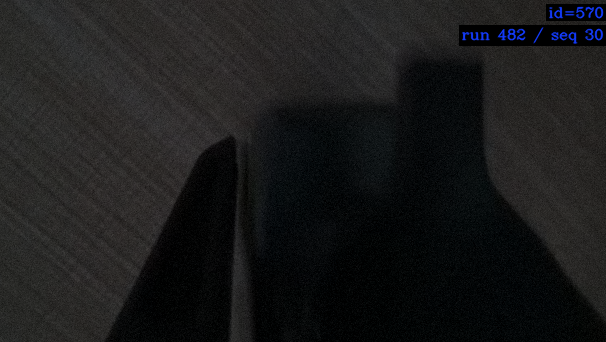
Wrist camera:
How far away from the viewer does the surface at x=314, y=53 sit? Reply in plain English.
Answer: The camera's distance to the surface at x=314, y=53 comes out to 193 mm.
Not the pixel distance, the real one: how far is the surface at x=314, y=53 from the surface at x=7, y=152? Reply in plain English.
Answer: A string stretched from the surface at x=314, y=53 to the surface at x=7, y=152 would measure 115 mm.
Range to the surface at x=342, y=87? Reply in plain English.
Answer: The depth of the surface at x=342, y=87 is 195 mm.
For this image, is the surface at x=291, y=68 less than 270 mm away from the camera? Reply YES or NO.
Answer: YES
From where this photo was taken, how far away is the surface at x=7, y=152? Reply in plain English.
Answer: The distance between the lens and the surface at x=7, y=152 is 186 mm.
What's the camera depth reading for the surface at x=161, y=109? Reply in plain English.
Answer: The z-distance from the camera to the surface at x=161, y=109 is 190 mm.
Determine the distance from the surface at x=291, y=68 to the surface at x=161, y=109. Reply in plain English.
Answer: The surface at x=291, y=68 and the surface at x=161, y=109 sit about 48 mm from each other.
